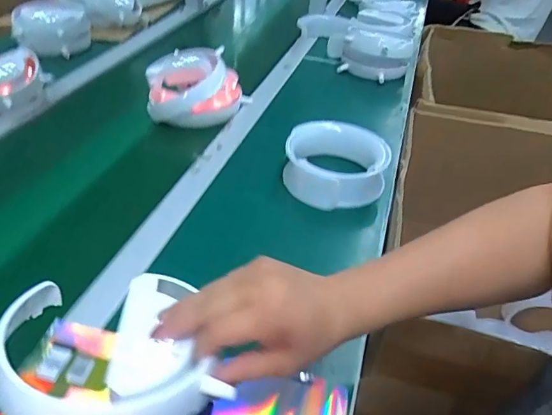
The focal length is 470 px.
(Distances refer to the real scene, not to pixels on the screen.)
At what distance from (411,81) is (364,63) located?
10.1 centimetres

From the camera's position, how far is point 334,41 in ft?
3.292

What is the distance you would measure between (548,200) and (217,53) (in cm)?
61.1

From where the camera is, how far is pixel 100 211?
0.832 meters

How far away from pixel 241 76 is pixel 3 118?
1.805m

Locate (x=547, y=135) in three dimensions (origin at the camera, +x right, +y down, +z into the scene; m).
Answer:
(0.443, -0.117, 0.768)

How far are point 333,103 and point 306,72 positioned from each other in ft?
0.324

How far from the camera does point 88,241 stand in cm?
83.3

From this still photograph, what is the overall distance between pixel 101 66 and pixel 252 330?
910mm

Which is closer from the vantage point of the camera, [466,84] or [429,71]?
[429,71]

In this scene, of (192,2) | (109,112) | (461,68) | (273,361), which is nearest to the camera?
(273,361)

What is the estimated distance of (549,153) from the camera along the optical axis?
2.611 feet

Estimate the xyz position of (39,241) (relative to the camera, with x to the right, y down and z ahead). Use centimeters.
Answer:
(-40.3, 5.8, 80.0)

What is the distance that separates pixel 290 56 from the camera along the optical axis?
1043 millimetres

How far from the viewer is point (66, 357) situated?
43.2 cm

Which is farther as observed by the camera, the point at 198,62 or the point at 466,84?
the point at 466,84

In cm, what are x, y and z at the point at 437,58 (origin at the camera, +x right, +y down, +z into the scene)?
(38.5, -35.4, 111.8)

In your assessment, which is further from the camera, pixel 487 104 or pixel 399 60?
pixel 487 104

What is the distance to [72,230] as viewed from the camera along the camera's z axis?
2.696ft

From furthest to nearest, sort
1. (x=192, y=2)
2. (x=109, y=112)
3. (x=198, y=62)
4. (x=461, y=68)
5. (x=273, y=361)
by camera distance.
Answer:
(x=192, y=2) → (x=461, y=68) → (x=109, y=112) → (x=198, y=62) → (x=273, y=361)

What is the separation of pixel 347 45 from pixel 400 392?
0.730 metres

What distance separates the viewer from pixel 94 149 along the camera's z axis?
891 millimetres

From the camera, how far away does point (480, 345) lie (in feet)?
1.494
